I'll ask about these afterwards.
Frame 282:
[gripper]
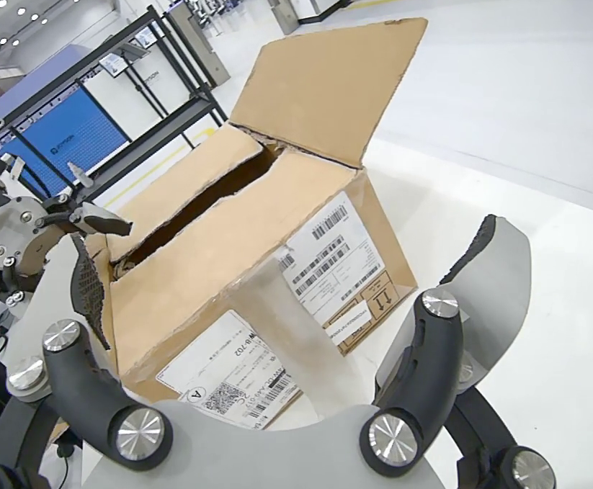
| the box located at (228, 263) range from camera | 26.6 centimeters |
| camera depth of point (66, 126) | 309.2 centimeters |
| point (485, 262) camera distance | 8.3 centimeters |
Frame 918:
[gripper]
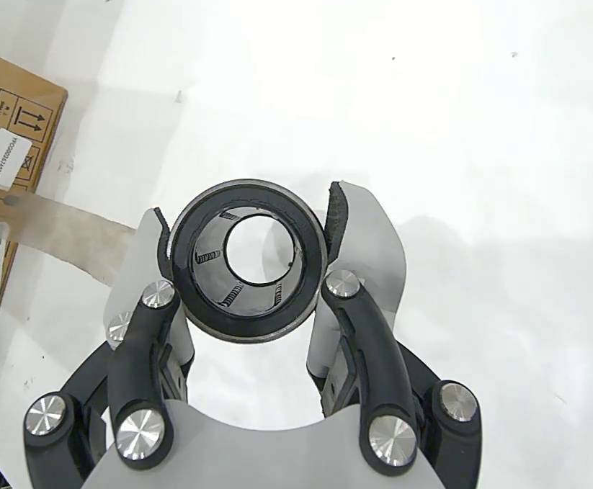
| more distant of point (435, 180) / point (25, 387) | Point (25, 387) |
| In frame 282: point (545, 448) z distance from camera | 23.2 centimeters |
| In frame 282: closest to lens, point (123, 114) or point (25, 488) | Point (25, 488) |
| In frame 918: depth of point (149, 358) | 7.6 centimeters |
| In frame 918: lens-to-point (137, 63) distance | 26.1 centimeters |
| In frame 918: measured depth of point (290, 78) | 20.3 centimeters |
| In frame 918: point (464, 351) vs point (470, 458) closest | Point (470, 458) |
